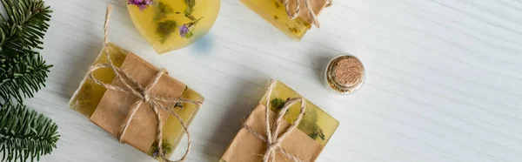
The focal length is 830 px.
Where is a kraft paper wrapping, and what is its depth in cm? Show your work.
Pixel: (125, 102)
Edges: (117, 136), (156, 68)
Size in pixels = √((156 − 117)² + (136 − 68)²) = 78 px
Actual size ≈ 5.5 cm
Depth = focal length × actual size / size in pixels = 830 × 5.5 / 78 = 58.5 cm
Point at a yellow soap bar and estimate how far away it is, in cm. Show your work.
Pixel: (311, 117)
Edges: (272, 91), (332, 134)
Size in pixels = √((332 − 272)² + (134 − 91)²) = 74 px
Actual size ≈ 5.3 cm
Depth = focal length × actual size / size in pixels = 830 × 5.3 / 74 = 59.4 cm
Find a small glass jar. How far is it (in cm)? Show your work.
Pixel: (344, 74)
Edges: (323, 79), (364, 70)
Size in pixels = √((364 − 323)² + (79 − 70)²) = 42 px
Actual size ≈ 3.0 cm
Depth = focal length × actual size / size in pixels = 830 × 3.0 / 42 = 59.3 cm
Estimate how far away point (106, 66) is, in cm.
57.2
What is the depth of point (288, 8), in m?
0.586
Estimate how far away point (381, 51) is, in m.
0.618
